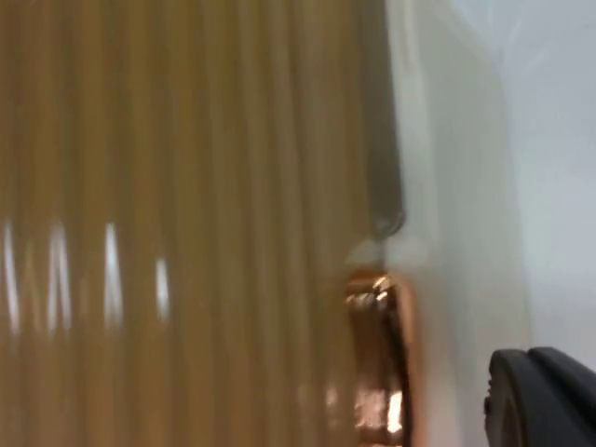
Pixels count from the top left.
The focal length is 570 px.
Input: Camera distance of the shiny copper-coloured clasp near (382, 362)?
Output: Approximately 13.2cm.
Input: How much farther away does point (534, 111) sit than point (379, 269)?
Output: Approximately 11.6cm.
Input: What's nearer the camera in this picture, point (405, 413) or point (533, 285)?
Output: Point (405, 413).
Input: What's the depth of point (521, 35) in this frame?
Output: Approximately 25.8cm.
